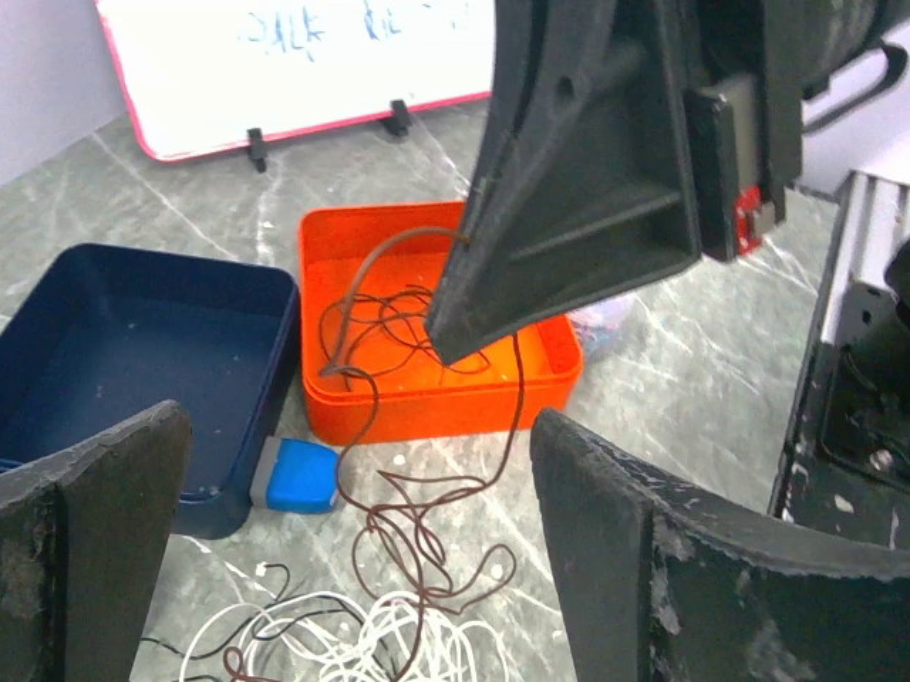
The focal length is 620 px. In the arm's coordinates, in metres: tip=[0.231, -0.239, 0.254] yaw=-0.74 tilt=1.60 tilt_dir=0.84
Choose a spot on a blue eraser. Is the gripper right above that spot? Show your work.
Blue eraser: at (293, 486)
Spot straight below the gripper: (361, 668)
Offset right in the picture ~ -0.045 m
Offset up in the picture ~ 0.097 m
Picture right, in the arm's axes = (cos(yaw), sin(yaw)) = (cos(-0.74), sin(-0.74)) = (0.738, -0.674)
Picture up, in the arm's axes = (-sin(yaw), cos(yaw)) = (0.674, 0.738)
Move = offset right * picture right + offset up * picture up = -0.045 * (0.738, -0.674) + 0.097 * (0.674, 0.738) = (0.032, 0.102) m
Goal = tip + move = (0.231, -0.239) + (0.032, 0.102) = (0.263, -0.137) m
Length of the move = sqrt(0.032**2 + 0.102**2) = 0.107 m
Lined up (within 0.02 m)? 0.107 >= 0.02, so no
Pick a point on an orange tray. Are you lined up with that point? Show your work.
Orange tray: at (435, 401)
Spot straight below the gripper: (361, 668)
Offset right in the picture ~ 0.042 m
Offset up in the picture ~ 0.145 m
Picture right, in the arm's axes = (cos(yaw), sin(yaw)) = (cos(-0.74), sin(-0.74)) = (0.738, -0.674)
Picture up, in the arm's axes = (-sin(yaw), cos(yaw)) = (0.674, 0.738)
Move = offset right * picture right + offset up * picture up = 0.042 * (0.738, -0.674) + 0.145 * (0.674, 0.738) = (0.129, 0.079) m
Goal = tip + move = (0.231, -0.239) + (0.129, 0.079) = (0.360, -0.160) m
Length of the move = sqrt(0.129**2 + 0.079**2) = 0.151 m
Lined up (within 0.02 m)? 0.151 >= 0.02, so no
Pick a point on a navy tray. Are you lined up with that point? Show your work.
Navy tray: at (142, 327)
Spot straight below the gripper: (361, 668)
Offset right in the picture ~ -0.180 m
Offset up in the picture ~ 0.239 m
Picture right, in the arm's axes = (cos(yaw), sin(yaw)) = (cos(-0.74), sin(-0.74)) = (0.738, -0.674)
Picture up, in the arm's axes = (-sin(yaw), cos(yaw)) = (0.674, 0.738)
Move = offset right * picture right + offset up * picture up = -0.180 * (0.738, -0.674) + 0.239 * (0.674, 0.738) = (0.028, 0.298) m
Goal = tip + move = (0.231, -0.239) + (0.028, 0.298) = (0.259, 0.059) m
Length of the move = sqrt(0.028**2 + 0.298**2) = 0.299 m
Lined up (within 0.02 m)? 0.299 >= 0.02, so no
